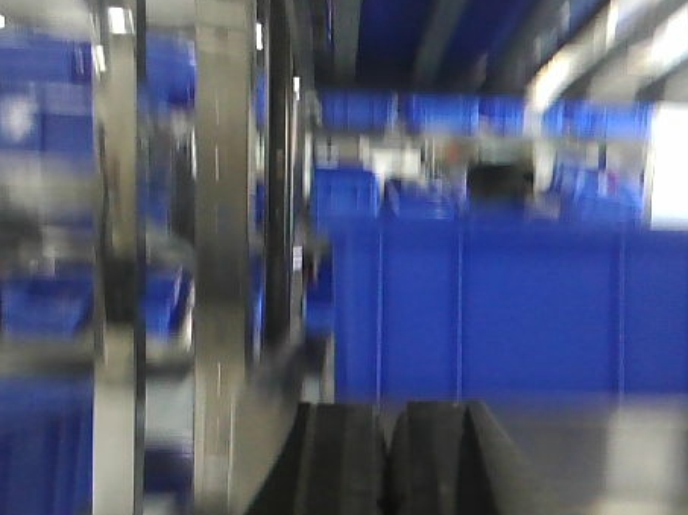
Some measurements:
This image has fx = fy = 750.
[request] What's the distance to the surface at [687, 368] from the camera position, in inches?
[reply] 24.2
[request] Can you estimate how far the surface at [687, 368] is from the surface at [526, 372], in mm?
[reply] 135
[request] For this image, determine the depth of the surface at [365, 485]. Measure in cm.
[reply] 9.0
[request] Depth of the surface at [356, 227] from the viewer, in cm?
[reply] 61.9
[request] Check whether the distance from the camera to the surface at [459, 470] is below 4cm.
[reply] Nope
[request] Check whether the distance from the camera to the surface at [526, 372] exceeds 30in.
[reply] Nope
